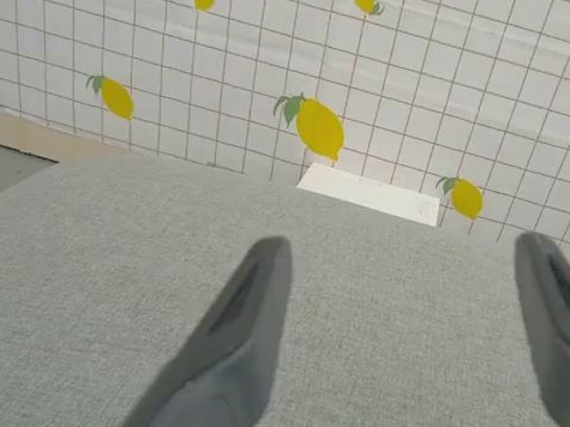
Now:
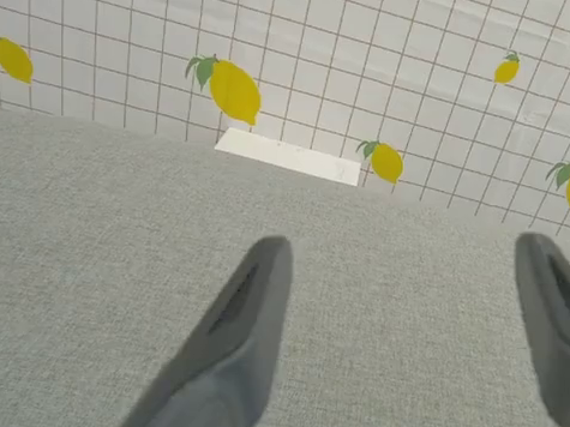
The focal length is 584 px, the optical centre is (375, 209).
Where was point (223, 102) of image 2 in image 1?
[308, 138]
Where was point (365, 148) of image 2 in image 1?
[445, 184]
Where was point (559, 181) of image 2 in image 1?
out of view
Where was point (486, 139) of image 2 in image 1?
[569, 177]
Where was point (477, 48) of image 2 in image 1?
[561, 85]
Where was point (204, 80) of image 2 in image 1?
[291, 118]
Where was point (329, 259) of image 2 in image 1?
[430, 309]
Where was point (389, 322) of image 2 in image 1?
[493, 377]
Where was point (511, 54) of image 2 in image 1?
out of view
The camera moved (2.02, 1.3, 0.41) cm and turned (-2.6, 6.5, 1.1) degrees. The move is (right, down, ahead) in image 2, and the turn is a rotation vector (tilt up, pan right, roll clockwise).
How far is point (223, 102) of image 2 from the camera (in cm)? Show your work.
Same point in image 1: (308, 138)
Lens distortion: small
Without the rotation = (308, 138) rotated by (2.6, -6.5, -1.1) degrees = (237, 111)
Parallax in x = 237 - 223 = 14 px
Pixels from centre = 237 - 375 = -138 px
Depth = (focal length · move right - pixels from centre · move ahead) / parallax = (584 · 2.02 - (-138) · 0.41) / 14 = (1179.68 - (-56.58)) / 14 = 1236.26 / 14 = 88.3 cm
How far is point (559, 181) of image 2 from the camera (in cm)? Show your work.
Same point in image 1: out of view, so can't triangulate
Estimated depth ≈ 93.9 cm
